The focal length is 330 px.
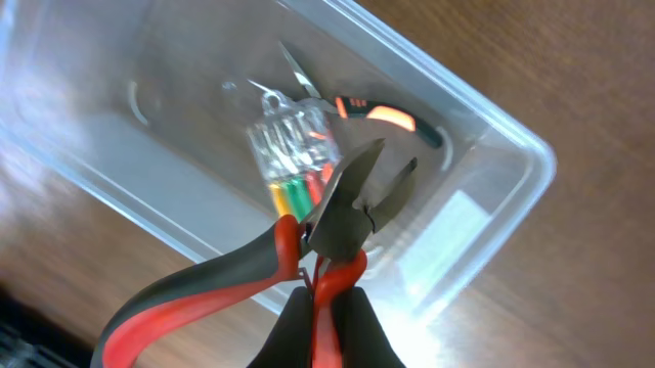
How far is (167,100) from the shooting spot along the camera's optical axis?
29.8cm

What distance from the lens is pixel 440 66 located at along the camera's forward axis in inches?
7.06

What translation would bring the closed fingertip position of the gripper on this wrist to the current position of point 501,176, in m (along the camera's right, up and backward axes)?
(0.117, 0.039, -0.123)

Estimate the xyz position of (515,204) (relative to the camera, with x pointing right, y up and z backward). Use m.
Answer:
(0.113, -0.013, -0.195)

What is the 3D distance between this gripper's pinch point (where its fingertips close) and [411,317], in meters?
0.160

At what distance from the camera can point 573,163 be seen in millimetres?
277

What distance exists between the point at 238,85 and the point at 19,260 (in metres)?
0.316

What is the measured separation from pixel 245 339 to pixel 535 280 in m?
0.296

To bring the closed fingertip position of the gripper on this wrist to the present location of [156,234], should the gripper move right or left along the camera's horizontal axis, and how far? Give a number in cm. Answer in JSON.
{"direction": "left", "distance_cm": 11.3}

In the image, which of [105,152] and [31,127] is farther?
[105,152]

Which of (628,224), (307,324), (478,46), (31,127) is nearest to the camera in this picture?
(307,324)

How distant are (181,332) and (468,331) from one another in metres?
0.300

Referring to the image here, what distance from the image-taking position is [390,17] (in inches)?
10.44

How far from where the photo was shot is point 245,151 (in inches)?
11.91

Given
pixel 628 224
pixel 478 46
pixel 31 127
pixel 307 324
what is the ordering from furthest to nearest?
pixel 628 224 > pixel 478 46 > pixel 31 127 > pixel 307 324

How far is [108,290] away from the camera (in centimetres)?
35.6

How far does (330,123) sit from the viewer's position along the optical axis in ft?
0.937

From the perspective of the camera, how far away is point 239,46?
280 millimetres

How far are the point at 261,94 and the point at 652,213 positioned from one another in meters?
0.349

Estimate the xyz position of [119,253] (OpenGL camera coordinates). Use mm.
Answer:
(-214, -73, -343)

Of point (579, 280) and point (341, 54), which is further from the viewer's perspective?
point (579, 280)

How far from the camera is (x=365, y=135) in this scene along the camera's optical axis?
11.28 inches

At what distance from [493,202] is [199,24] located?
10.60 inches

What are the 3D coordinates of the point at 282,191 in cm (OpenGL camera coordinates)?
(-3.7, -0.8, -29.6)

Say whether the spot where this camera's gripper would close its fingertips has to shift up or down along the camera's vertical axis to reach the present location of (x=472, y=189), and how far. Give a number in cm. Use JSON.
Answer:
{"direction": "up", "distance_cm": 3.0}

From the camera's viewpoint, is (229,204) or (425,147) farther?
(229,204)

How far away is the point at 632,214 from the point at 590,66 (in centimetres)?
13.2
